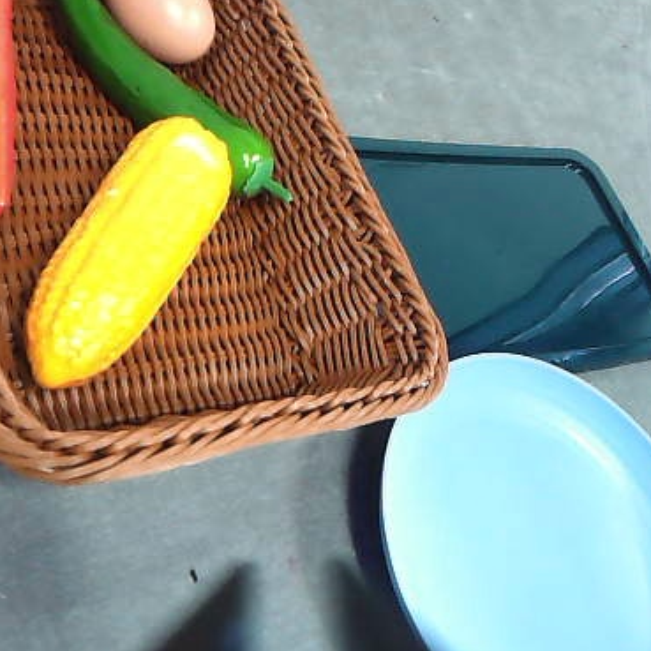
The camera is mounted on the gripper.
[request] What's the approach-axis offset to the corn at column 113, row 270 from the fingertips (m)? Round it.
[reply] 0.19 m
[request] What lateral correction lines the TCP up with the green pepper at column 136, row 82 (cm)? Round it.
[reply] 7 cm to the left
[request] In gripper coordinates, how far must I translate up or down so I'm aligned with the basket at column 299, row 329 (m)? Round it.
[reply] 0.03 m down
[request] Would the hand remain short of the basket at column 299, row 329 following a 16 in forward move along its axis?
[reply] nope
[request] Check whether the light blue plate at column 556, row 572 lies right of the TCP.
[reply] yep
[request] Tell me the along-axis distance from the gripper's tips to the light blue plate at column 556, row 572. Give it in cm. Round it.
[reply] 23 cm
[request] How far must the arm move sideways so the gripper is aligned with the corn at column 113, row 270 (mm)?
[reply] 67 mm to the left
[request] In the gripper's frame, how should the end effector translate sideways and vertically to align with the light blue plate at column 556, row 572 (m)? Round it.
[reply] 0.13 m to the right, 0.15 m down
